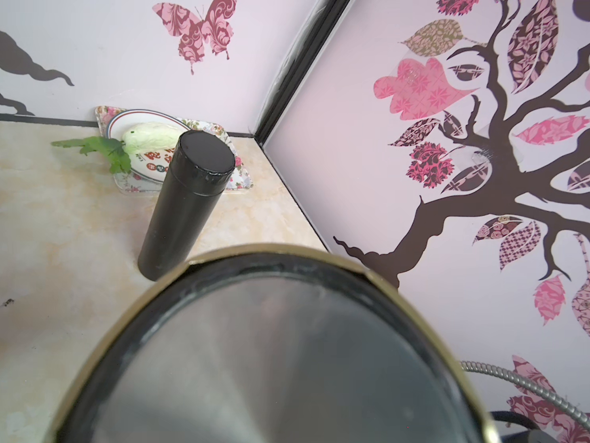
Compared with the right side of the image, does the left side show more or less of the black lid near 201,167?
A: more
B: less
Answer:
A
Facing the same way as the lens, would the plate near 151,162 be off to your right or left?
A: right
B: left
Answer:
B
